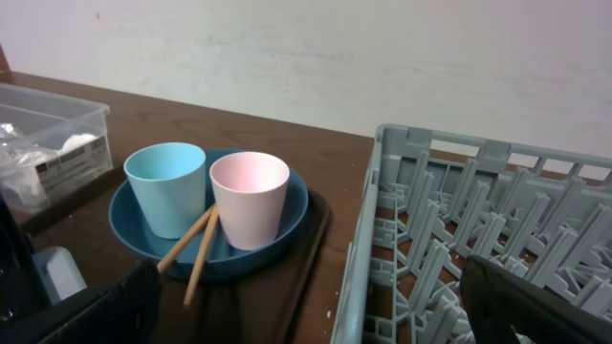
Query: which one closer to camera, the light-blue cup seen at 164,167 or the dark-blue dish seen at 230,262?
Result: the dark-blue dish
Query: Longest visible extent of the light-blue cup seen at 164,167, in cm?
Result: 9.8 centimeters
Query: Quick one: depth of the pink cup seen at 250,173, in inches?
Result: 12.9 inches
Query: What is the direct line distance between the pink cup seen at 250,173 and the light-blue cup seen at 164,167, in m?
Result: 0.093 meters
